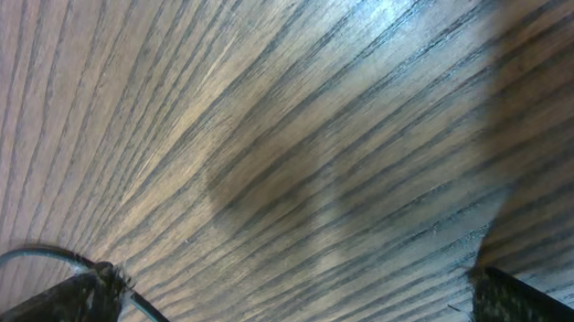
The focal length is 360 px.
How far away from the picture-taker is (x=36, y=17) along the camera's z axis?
0.129 m

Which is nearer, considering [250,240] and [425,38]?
[425,38]

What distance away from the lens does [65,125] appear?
0.488 feet

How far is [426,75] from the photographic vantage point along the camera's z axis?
0.082m

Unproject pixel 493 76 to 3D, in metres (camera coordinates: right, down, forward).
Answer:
(0.046, -0.019, 0.077)

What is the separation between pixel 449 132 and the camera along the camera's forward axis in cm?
8.6

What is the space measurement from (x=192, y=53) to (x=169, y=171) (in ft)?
0.155

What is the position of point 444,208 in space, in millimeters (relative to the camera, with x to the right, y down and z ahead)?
(42, 13, 95)

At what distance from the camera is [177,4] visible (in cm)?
10.3

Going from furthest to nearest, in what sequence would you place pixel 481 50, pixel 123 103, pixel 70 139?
pixel 70 139 > pixel 123 103 > pixel 481 50

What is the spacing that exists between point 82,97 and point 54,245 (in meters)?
0.103

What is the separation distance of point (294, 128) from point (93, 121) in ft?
0.280

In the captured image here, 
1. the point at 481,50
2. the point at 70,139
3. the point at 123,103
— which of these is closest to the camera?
the point at 481,50

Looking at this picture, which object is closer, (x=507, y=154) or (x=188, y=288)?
(x=507, y=154)

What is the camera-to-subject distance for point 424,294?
0.109 m

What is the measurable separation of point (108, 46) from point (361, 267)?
0.111 m

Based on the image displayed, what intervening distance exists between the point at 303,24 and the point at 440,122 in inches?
1.66

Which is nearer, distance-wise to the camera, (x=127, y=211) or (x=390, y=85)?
(x=390, y=85)

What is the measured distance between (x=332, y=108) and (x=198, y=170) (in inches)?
2.22

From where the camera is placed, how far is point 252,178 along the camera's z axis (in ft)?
0.389

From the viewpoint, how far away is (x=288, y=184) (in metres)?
0.113

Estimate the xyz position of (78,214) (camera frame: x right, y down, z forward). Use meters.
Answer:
(-0.098, 0.025, 0.173)

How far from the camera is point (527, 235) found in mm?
88
